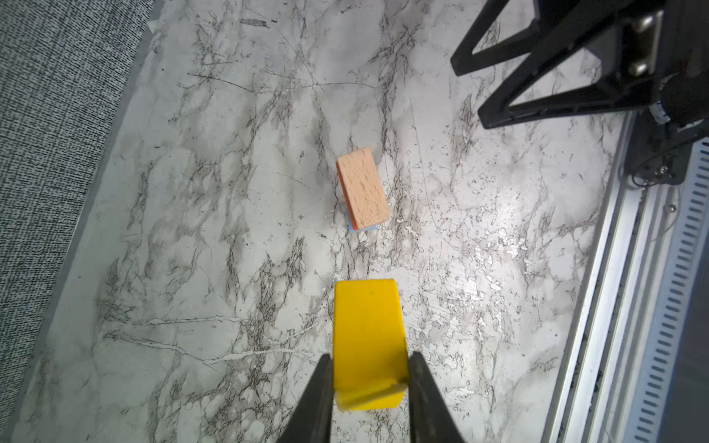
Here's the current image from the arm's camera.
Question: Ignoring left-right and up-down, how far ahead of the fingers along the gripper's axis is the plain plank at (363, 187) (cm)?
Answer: 13.5 cm.

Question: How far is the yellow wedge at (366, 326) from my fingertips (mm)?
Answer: My estimate: 16 mm.

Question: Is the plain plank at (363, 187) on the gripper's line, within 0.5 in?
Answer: No

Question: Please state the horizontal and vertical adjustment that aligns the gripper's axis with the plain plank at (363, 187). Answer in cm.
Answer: It's 0.1 cm right and 2.3 cm up in the gripper's frame.

